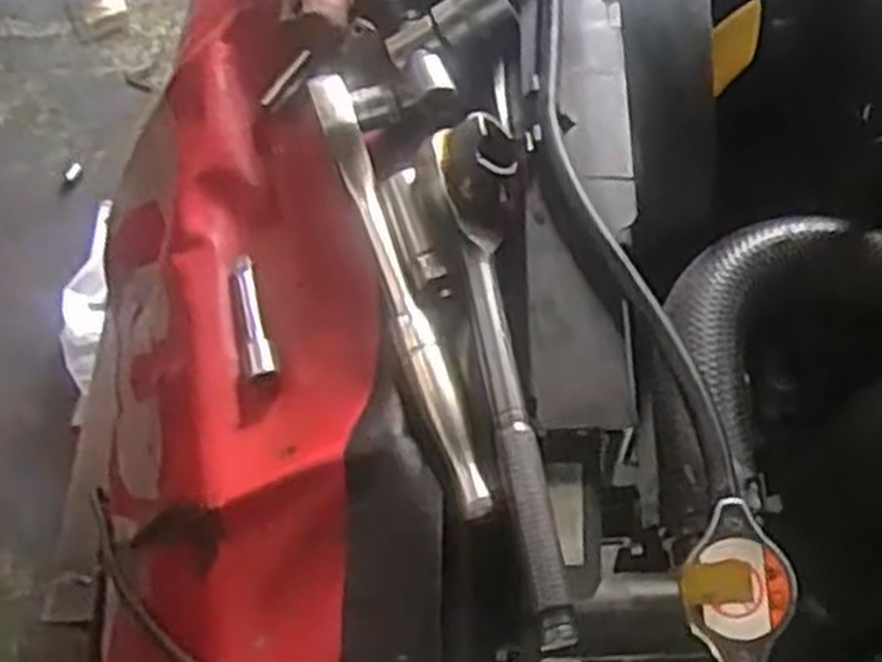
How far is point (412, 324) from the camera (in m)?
0.46
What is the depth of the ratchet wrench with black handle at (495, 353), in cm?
43.5
